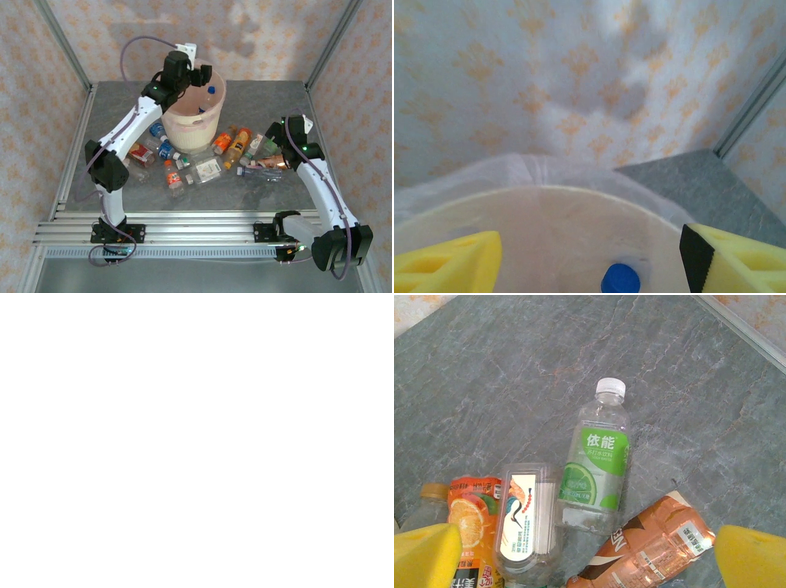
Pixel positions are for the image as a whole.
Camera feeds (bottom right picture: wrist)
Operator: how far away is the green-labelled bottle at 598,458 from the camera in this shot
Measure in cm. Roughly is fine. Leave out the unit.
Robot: 24
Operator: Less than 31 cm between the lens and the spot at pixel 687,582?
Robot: Yes
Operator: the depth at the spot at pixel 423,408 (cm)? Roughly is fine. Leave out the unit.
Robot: 38
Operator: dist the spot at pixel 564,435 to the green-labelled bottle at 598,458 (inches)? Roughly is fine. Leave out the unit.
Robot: 4
